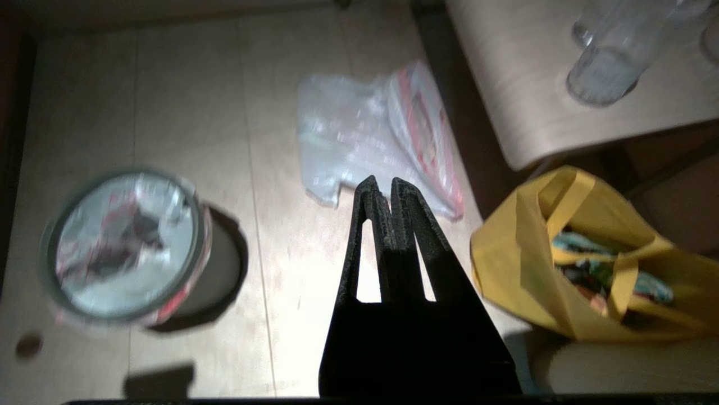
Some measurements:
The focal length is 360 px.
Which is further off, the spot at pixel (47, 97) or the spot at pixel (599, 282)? the spot at pixel (47, 97)
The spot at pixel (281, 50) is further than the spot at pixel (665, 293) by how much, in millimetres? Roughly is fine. 447 millimetres
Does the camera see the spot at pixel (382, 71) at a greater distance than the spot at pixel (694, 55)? yes
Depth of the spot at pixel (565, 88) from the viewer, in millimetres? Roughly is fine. 486 millimetres
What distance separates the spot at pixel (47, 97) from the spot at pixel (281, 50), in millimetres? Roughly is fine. 672 millimetres
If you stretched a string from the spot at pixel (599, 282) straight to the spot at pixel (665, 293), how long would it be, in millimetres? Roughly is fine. 96 millimetres
